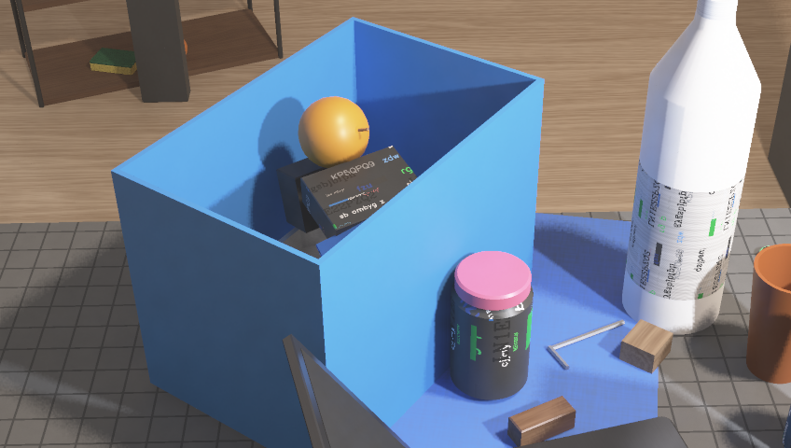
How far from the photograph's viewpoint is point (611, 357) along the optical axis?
106.6 centimetres

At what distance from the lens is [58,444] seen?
0.996 metres

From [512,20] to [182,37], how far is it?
2.835ft

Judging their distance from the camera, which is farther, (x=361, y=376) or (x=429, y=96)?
(x=429, y=96)

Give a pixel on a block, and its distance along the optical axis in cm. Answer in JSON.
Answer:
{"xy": [645, 346], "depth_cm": 104.4}

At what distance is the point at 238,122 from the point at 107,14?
2.285 m

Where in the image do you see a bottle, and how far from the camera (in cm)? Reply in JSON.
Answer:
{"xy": [691, 174], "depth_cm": 98.6}

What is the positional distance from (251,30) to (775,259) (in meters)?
2.205

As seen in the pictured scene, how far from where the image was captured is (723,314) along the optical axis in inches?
43.77

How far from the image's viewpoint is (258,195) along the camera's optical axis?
1077 mm

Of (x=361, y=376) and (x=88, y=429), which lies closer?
(x=361, y=376)

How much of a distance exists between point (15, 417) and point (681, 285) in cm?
57.5

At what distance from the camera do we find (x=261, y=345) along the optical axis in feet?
3.002

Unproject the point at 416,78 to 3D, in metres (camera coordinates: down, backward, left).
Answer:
(-0.130, -1.096, -0.019)

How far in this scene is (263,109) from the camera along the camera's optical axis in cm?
104.0

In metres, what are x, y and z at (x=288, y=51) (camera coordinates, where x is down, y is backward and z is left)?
(-0.422, -2.995, 0.262)

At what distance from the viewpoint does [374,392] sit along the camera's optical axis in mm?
956

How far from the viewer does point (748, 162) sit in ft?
8.458

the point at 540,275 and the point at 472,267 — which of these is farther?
the point at 540,275
